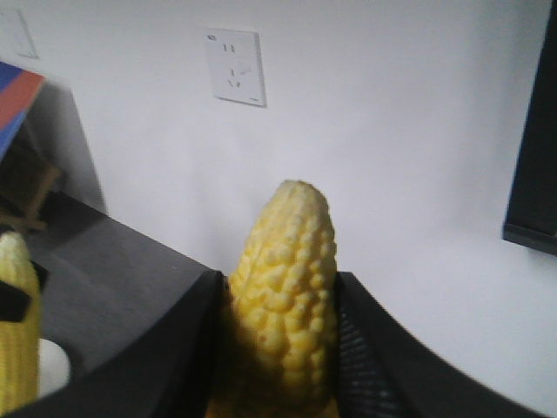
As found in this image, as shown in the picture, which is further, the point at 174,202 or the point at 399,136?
the point at 174,202

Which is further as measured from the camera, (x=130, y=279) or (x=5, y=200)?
(x=5, y=200)

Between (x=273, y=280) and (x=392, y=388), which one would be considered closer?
(x=392, y=388)

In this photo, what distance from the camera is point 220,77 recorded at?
57.2 cm

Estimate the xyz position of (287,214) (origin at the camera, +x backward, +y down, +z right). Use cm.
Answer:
(-10.4, 0.4, 0.2)

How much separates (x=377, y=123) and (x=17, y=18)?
779 millimetres

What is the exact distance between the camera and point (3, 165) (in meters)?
1.11

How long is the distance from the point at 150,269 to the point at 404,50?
649 mm

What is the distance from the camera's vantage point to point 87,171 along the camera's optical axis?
3.219 feet

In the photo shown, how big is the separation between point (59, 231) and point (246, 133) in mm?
627

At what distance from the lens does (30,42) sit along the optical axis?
34.02 inches

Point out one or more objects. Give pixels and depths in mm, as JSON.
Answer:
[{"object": "socket", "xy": [236, 65], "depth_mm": 543}]

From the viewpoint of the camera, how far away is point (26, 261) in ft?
1.10

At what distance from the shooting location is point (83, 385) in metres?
0.07

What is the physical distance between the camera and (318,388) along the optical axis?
9.7 cm

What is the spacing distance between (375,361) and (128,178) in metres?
0.87

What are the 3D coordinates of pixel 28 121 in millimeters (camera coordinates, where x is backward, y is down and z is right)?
(-1043, -185, -604)

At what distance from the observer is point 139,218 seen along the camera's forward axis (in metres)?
0.94
